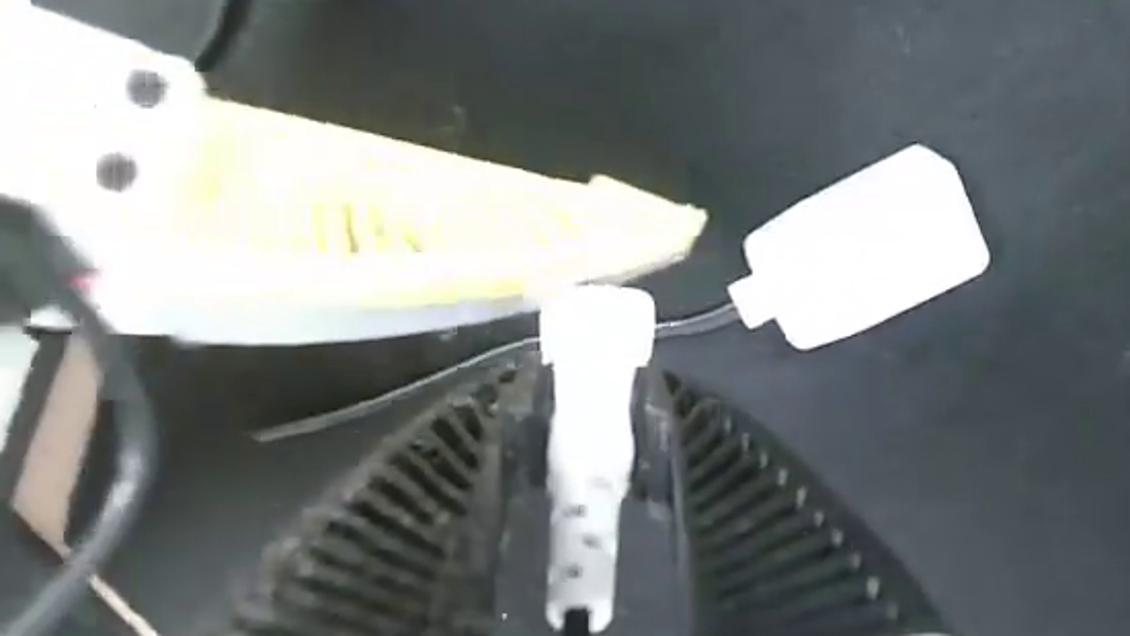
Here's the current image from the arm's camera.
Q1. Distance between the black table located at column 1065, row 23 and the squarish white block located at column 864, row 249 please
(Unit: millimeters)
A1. 69mm

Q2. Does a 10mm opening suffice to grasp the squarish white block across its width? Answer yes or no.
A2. no

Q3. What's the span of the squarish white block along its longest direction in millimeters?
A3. 59mm

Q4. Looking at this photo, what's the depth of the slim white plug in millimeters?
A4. 127mm

